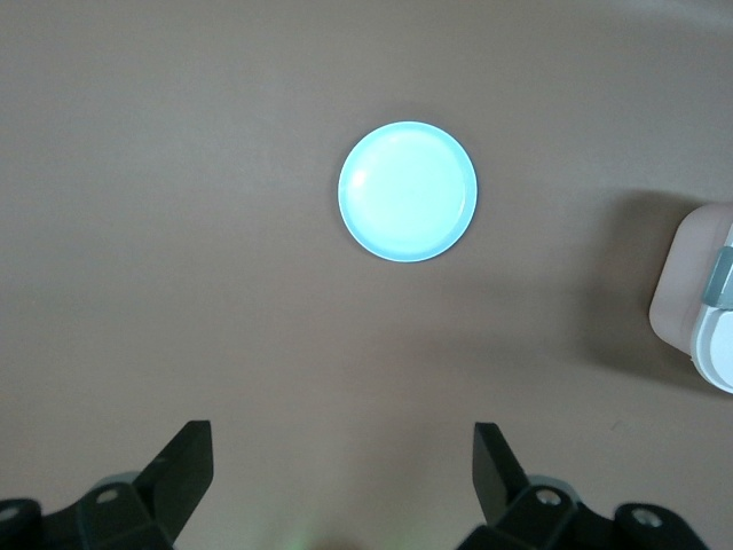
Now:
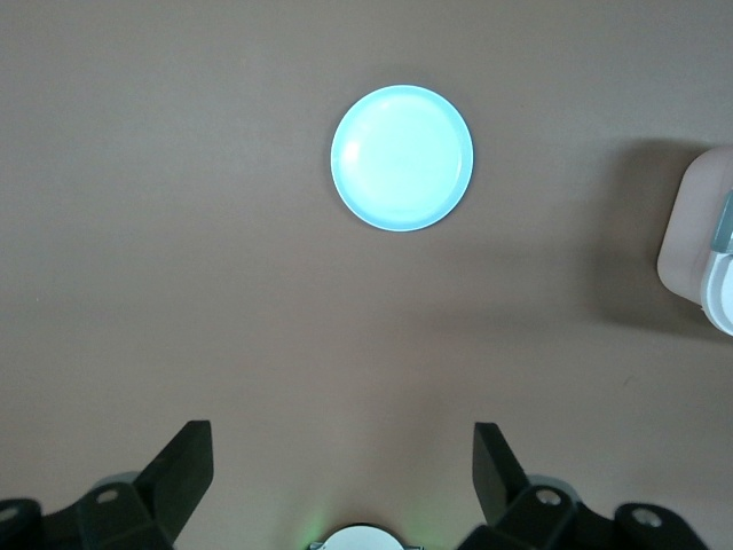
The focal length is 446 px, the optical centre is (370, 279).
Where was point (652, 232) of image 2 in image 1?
[645, 280]
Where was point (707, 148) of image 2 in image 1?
[701, 203]
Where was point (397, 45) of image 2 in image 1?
[411, 83]
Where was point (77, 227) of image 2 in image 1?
[81, 234]
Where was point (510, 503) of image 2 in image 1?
on the gripper
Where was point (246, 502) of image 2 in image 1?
[225, 524]
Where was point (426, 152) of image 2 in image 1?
[431, 187]
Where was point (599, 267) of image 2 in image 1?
[593, 311]
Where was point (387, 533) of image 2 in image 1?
out of view
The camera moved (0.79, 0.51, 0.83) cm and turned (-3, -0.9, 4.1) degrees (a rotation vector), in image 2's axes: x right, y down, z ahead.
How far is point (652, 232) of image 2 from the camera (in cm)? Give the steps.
In image 1: (645, 280)
Lens distortion: small
Without the rotation = (645, 280) rotated by (3, 0.9, -4.1) degrees = (654, 236)
Parallax in y = 236 - 232 = 4 px, too small to triangulate
Depth: about 60.3 cm
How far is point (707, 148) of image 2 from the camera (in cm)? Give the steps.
In image 1: (701, 203)
Lens distortion: small
Without the rotation = (701, 203) rotated by (3, 0.9, -4.1) degrees = (709, 153)
Parallax in y = 153 - 148 = 5 px, too small to triangulate
Depth: about 57.8 cm
